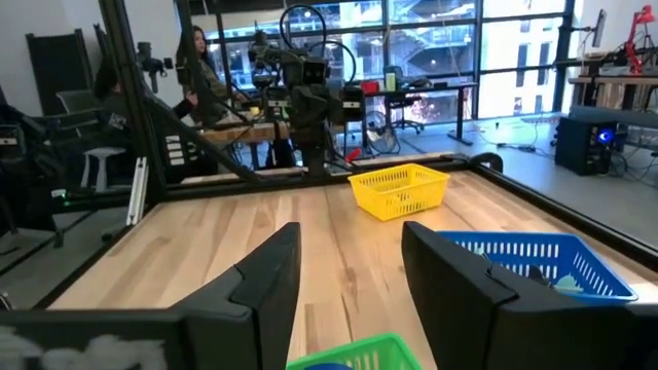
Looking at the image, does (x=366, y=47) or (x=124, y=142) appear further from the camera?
(x=366, y=47)

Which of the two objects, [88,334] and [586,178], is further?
[586,178]

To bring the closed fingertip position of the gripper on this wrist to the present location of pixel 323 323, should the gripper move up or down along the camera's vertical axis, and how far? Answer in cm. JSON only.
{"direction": "down", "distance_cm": 12.6}

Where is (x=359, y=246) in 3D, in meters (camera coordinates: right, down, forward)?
(0.047, 0.092, 0.493)

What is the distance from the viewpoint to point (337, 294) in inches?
15.42

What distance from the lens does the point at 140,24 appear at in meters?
3.028

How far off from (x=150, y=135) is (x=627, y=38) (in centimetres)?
424.6

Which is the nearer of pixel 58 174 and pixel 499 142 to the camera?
pixel 58 174

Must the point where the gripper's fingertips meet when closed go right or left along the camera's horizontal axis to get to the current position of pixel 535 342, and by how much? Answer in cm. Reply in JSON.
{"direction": "right", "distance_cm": 2.3}

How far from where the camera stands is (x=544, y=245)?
36.8 cm

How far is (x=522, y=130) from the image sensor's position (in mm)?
3972

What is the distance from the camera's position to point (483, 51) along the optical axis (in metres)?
3.930

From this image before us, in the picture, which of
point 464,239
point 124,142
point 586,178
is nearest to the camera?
point 464,239

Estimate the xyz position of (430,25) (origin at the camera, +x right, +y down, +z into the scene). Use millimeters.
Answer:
(1166, -1795, 3791)

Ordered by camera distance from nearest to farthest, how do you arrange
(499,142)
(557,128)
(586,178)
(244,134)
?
(244,134), (586,178), (557,128), (499,142)

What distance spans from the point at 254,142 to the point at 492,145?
3.007 m

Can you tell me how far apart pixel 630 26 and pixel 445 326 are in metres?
4.443

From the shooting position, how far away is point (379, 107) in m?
3.755

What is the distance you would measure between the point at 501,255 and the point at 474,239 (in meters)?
0.033

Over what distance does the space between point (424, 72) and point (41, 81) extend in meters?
3.613

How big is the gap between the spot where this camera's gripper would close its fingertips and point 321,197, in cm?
58.7

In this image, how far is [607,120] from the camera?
282.7 centimetres

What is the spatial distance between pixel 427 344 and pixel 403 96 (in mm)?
3689

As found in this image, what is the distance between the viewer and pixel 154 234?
1.927 ft

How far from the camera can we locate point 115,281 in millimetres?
455

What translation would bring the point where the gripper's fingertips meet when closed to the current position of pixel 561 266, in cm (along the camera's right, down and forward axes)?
(24.5, 7.2, 25.4)

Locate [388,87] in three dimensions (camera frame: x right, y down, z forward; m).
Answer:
(0.660, -1.040, 3.656)
